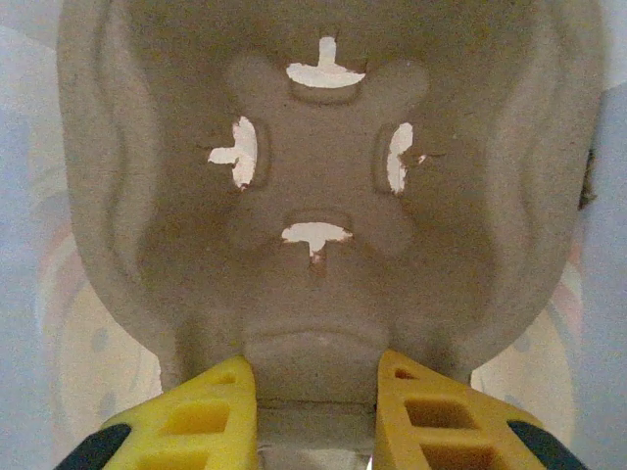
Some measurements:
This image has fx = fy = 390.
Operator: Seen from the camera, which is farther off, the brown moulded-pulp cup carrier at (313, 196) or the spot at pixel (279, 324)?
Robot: the brown moulded-pulp cup carrier at (313, 196)
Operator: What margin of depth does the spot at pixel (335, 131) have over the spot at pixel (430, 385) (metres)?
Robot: 0.056 metres
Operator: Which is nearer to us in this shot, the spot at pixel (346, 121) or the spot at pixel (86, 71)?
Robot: the spot at pixel (86, 71)
